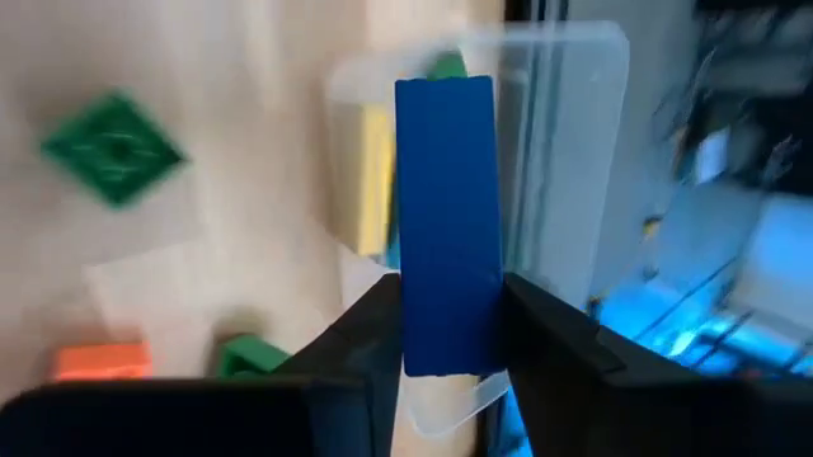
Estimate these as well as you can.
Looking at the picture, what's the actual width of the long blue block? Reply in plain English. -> I'd say 2.3cm.
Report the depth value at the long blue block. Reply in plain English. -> Roughly 9.5cm from the viewpoint.
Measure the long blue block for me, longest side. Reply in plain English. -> Approximately 6.7cm.
